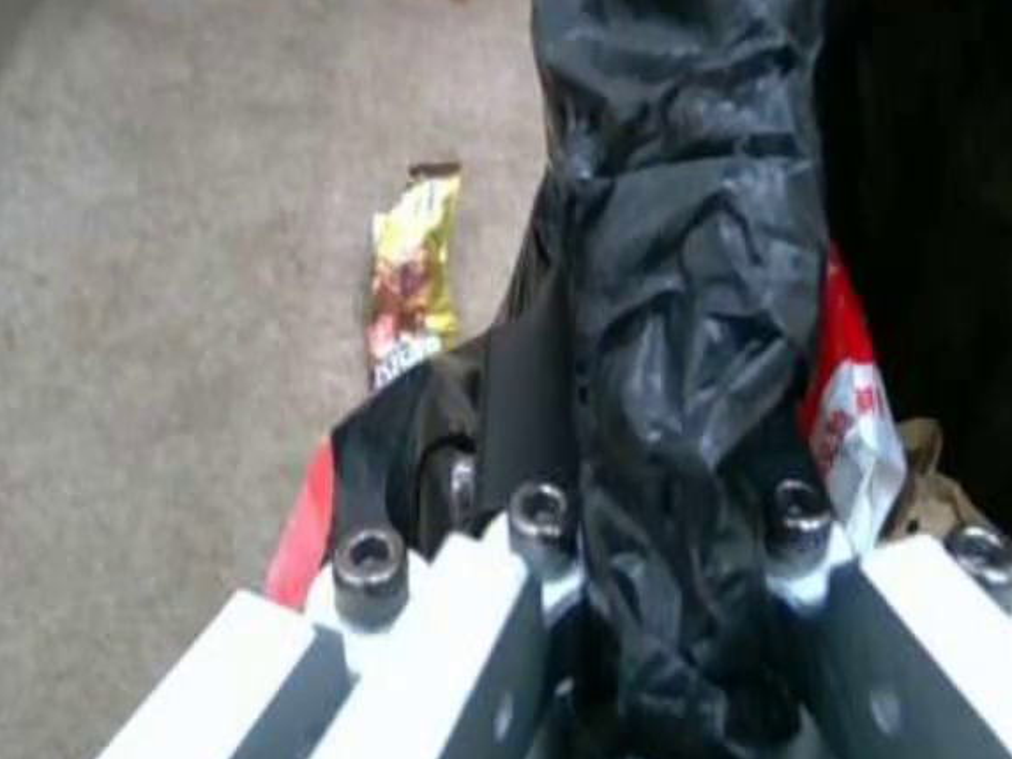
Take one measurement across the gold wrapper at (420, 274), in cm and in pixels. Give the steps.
Real size ≈ 6.7 cm
Edges: (370, 274), (453, 275)
Apparent size = √((453 − 370)² + (275 − 274)²) = 83 px
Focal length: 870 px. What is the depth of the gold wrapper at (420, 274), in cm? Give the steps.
Distance = focal length × real size / apparent size = 870 × 6.7 / 83 = 70.2 cm
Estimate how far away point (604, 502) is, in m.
0.096
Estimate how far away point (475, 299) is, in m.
0.722
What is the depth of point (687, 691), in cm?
8.8
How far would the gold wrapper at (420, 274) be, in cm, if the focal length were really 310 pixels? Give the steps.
Distance = focal length × real size / apparent size = 310 × 6.7 / 83 = 25.0 cm
